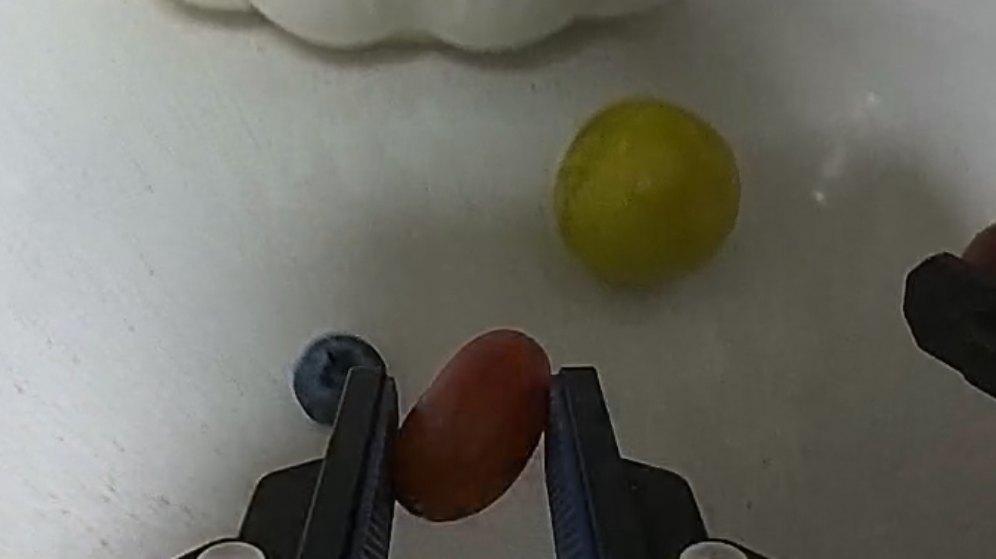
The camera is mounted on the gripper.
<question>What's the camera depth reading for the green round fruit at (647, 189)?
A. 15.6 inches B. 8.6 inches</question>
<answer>B</answer>
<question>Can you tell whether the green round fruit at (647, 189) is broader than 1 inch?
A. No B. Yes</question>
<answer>B</answer>
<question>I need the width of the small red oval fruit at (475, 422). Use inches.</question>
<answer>0.7 inches</answer>
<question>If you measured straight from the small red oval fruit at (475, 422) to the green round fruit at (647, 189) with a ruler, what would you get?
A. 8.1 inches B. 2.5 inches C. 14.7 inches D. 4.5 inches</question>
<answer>D</answer>
